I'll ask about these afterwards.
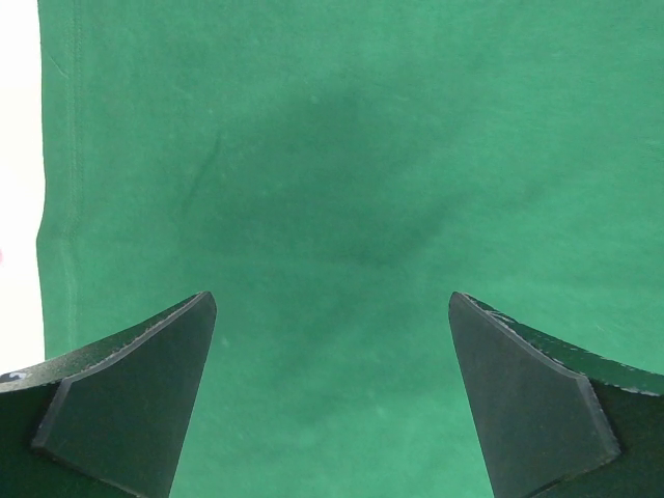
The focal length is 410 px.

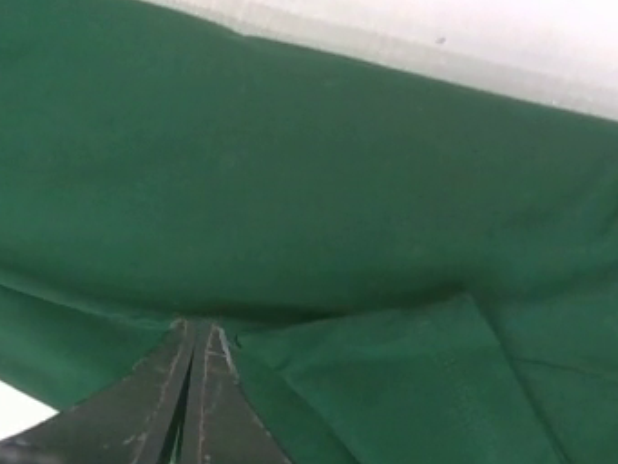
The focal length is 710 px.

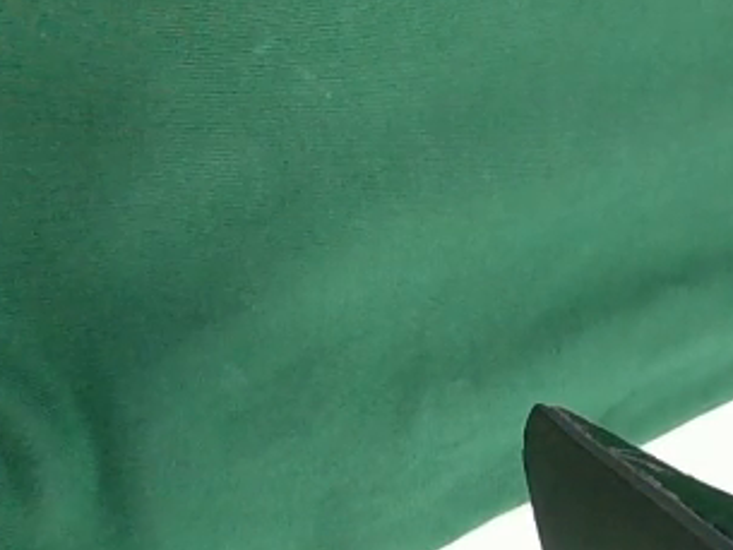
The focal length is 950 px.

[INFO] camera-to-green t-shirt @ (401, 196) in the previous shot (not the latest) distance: 284 mm
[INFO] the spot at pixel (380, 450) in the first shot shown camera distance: 203 mm
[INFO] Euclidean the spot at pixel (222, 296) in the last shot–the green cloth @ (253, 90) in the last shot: 36 mm
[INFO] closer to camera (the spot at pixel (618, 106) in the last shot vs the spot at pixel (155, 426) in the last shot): the spot at pixel (155, 426) in the last shot
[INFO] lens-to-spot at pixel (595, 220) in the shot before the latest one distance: 272 mm
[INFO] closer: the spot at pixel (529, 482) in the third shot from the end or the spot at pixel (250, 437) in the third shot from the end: the spot at pixel (529, 482) in the third shot from the end
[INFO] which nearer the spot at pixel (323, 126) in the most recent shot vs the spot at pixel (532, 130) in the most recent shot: the spot at pixel (323, 126) in the most recent shot
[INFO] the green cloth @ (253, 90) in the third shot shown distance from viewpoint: 159 mm
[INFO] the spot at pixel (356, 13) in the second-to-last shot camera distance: 279 mm
